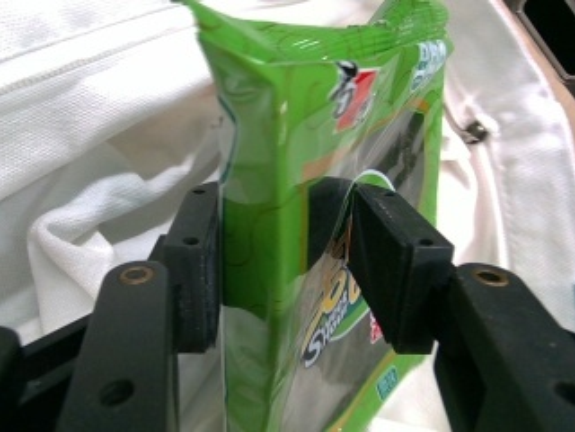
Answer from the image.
(1) closer one? point (415, 146) / the white bag @ (18, 135)
Solution: the white bag @ (18, 135)
(2) Please report the distance between the lens and point (230, 242).
Solution: 0.088 metres
(3) Tell me the distance from the viewpoint to point (363, 108).
Solution: 0.096 metres
(4) How far does point (468, 360) lie from the point of view of this shot?
Solution: 0.069 metres
(5) What's the depth of point (200, 306) in this frame?
Solution: 0.077 metres
(6) Compute the depth of point (486, 159) in camera coordinates.
Solution: 0.172 metres
(7) From the camera, how far is point (428, 252)?
Solution: 0.077 metres
